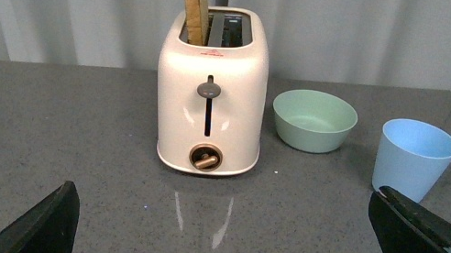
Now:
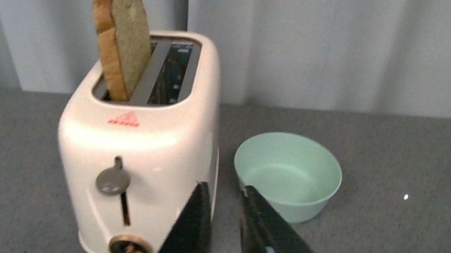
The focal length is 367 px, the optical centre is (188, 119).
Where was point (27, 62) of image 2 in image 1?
[86, 40]
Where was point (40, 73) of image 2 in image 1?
[97, 49]
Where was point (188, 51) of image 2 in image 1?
[238, 21]
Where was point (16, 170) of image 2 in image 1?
[91, 118]
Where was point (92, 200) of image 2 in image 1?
[181, 113]
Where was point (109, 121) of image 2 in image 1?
[201, 53]
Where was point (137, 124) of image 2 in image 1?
[222, 55]
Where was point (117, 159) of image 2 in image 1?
[210, 76]
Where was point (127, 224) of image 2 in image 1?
[207, 134]
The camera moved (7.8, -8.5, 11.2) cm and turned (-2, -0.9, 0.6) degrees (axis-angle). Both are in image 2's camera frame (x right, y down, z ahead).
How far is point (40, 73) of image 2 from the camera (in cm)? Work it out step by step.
In image 1: (97, 49)
Lens distortion: small
Corrected for the turn = (97, 49) rotated by (2, 0.9, -0.6) degrees = (102, 37)
Shift in x = 102 - 40 = 62 px
Pixels from centre = 102 - 188 = -86 px
Depth = (focal length × move right - pixels from centre × move ahead) / shift = (367 × 7.8 - (-86) × 11.2) / 62 = (2862.6 - (-963.2)) / 62 = 3825.8 / 62 = 61.7 cm
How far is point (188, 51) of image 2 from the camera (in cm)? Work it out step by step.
In image 1: (238, 21)
Lens distortion: small
Corrected for the turn = (238, 21) rotated by (2, 0.9, -0.6) degrees = (243, 6)
Shift in x = 243 - 188 = 55 px
Pixels from centre = 243 - 188 = 55 px
Depth = (focal length × move right - pixels from centre × move ahead) / shift = (367 × 7.8 - 55 × 11.2) / 55 = (2862.6 - 616) / 55 = 2246.6 / 55 = 40.8 cm
